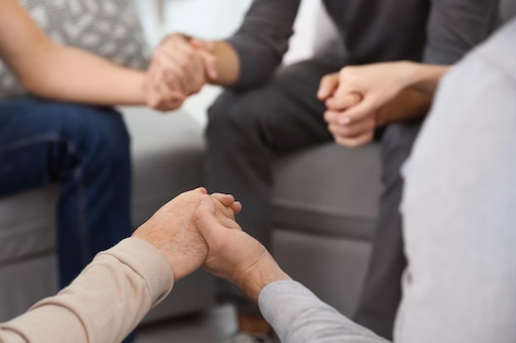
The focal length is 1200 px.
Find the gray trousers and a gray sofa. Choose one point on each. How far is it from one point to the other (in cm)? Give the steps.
Gray trousers: at (291, 132), depth ≈ 248.3 cm
Gray sofa: at (169, 171), depth ≈ 231.9 cm
Gap across the image ≈ 26.3 cm
Depth gap = 248.3 - 231.9 = 16.4 cm
Straight-line distance = √(gap across the image² + depth gap²) = √(26.3² + 16.4²) = 31.0 cm
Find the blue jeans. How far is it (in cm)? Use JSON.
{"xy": [44, 161], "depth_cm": 254.6}
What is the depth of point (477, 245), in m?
1.567
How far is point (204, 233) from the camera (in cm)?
179.1
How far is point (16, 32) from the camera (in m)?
2.617
